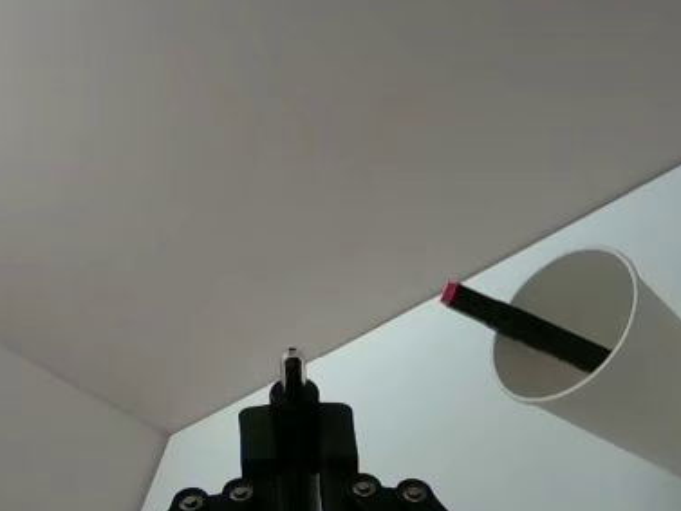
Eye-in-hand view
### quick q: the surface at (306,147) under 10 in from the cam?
No.

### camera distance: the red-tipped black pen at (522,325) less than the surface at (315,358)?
Yes.

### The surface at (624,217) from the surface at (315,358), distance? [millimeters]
384

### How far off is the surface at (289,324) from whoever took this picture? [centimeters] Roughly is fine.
77

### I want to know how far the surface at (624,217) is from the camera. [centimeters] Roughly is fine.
55

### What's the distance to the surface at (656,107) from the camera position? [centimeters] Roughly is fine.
50

